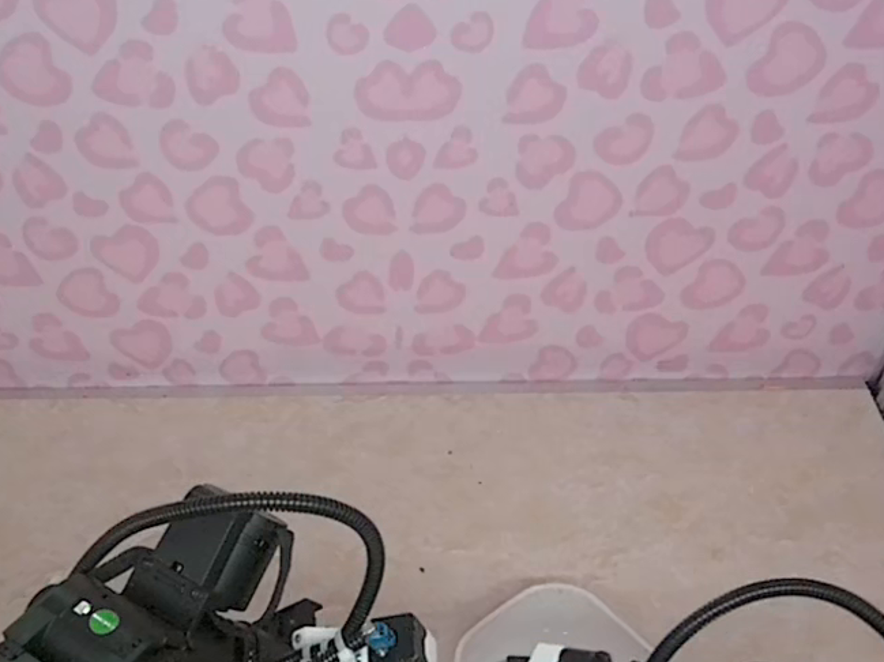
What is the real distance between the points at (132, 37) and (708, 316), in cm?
70.8
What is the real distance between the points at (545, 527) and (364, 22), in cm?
54.0
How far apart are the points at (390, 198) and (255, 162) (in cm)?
14.6
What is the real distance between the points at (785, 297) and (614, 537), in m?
0.355
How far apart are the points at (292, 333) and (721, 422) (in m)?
0.519
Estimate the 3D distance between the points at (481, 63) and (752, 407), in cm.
53.3
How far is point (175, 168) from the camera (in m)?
1.044
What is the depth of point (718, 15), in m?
0.932
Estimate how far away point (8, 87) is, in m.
0.977
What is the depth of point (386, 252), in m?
1.126
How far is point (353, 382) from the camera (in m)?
1.260
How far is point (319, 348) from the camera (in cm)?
122.5
